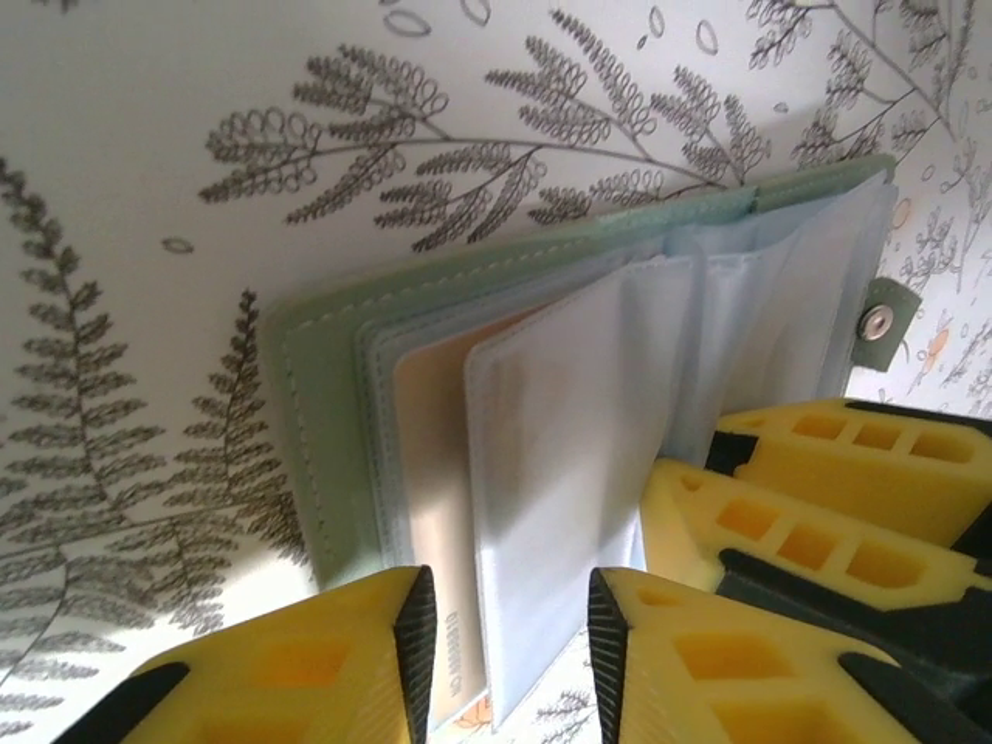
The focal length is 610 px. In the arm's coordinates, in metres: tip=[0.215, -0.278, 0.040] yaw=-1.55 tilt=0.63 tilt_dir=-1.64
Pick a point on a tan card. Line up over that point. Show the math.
Tan card: pixel (437, 465)
Going straight down, the gripper lands at: (457, 534)
Offset right in the picture ≈ -0.002 m
Offset up in the picture ≈ 0.015 m
Picture right, in the arm's axes = (cos(yaw), sin(yaw)) = (cos(-1.55), sin(-1.55)) = (0.021, -1.000)
Picture up, in the arm's axes = (-sin(yaw), cos(yaw)) = (1.000, 0.021)
Move = offset right × picture right + offset up × picture up = -0.002 × (0.021, -1.000) + 0.015 × (1.000, 0.021) = (0.015, 0.002) m
Goal = tip + move = (0.215, -0.278) + (0.015, 0.002) = (0.230, -0.276) m
Length of the move = √(0.015² + 0.002²) = 0.015 m
Lined up already (within 0.02 m)? 0.015 < 0.02, so yes
